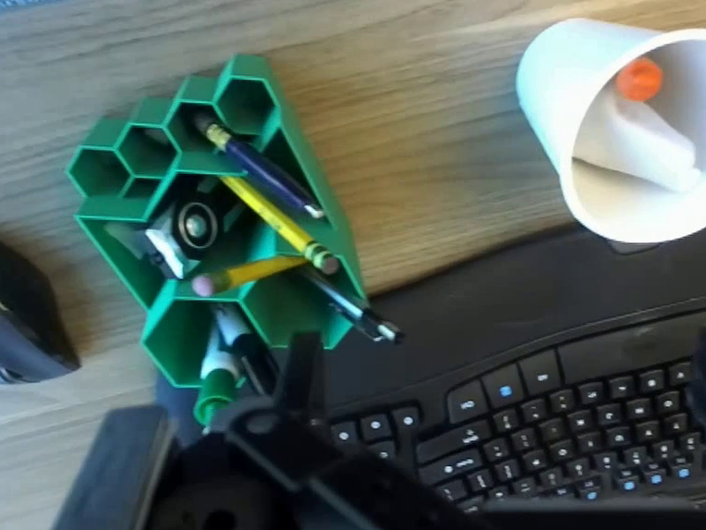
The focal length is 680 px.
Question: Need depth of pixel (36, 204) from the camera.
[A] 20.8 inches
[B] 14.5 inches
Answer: B

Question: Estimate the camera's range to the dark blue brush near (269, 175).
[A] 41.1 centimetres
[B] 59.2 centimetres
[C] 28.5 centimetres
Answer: C

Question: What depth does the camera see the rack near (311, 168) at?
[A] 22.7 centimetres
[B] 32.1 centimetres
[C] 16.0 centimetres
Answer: B

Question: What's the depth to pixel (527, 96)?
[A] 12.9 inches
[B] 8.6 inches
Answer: A

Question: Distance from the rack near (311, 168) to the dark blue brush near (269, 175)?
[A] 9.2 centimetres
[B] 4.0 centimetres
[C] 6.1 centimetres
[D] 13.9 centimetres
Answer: B

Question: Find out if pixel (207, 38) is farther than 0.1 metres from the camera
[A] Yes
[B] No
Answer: A

